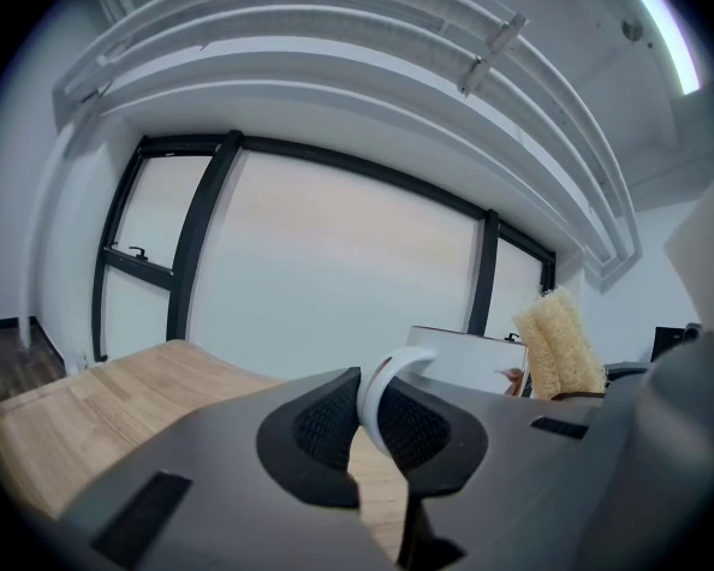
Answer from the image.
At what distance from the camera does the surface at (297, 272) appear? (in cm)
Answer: 87.3 cm.
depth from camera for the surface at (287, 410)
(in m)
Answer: 0.063 m or so.
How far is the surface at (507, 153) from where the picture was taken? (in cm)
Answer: Roughly 69.9 cm from the viewpoint.
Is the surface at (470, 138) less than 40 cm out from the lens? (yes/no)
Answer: no
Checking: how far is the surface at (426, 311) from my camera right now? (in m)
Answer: 0.977 m.
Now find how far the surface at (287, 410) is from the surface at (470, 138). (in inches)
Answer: ~47.7 in
